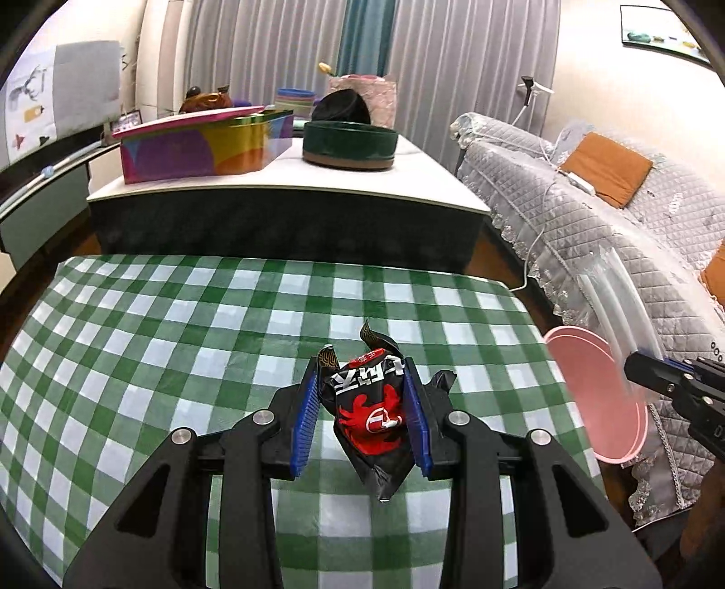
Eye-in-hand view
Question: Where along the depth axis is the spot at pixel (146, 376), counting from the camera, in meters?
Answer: Depth: 0.185 meters.

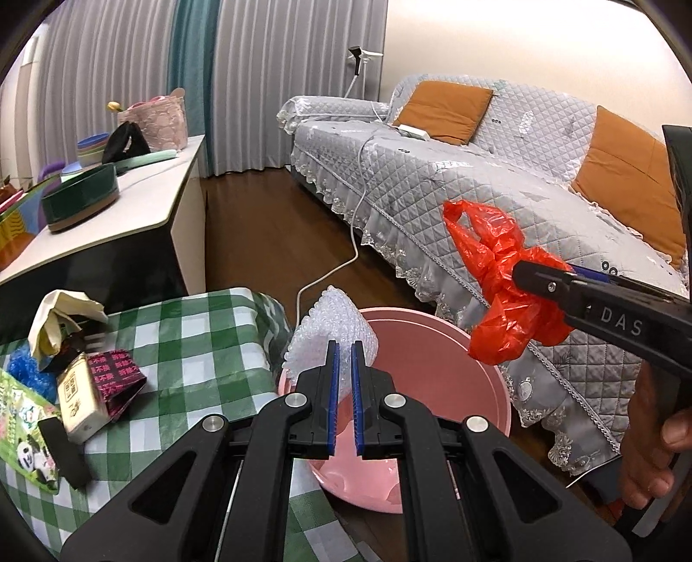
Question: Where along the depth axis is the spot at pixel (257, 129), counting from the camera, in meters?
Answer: Depth: 1.725 meters.

